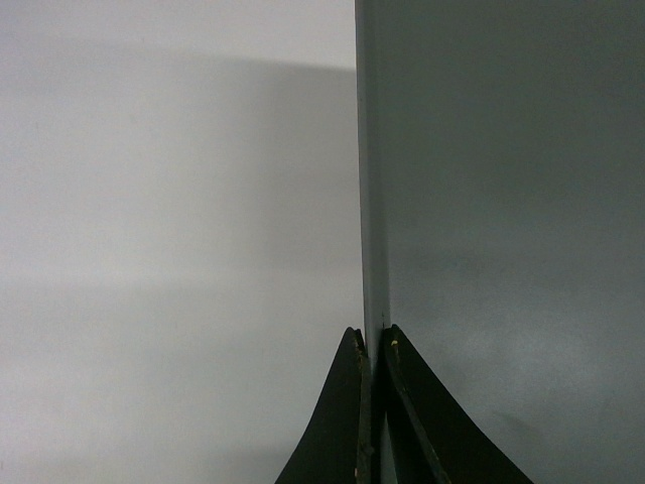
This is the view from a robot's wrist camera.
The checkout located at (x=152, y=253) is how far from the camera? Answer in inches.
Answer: ~8.8 inches
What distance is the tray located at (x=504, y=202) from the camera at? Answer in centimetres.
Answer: ~11.7 centimetres
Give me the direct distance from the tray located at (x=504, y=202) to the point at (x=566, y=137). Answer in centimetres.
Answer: ~3.3 centimetres
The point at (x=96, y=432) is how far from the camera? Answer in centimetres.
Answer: ~18.8 centimetres
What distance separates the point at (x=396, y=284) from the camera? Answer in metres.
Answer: ~0.111 metres
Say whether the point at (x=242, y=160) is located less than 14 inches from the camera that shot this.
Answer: yes
